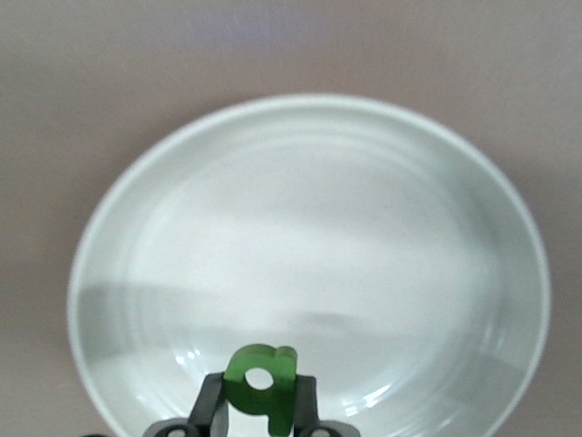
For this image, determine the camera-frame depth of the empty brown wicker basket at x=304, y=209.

I don't see an empty brown wicker basket.

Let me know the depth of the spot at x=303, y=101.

about 15.7 centimetres

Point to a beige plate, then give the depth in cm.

x=313, y=227, 19.1 centimetres

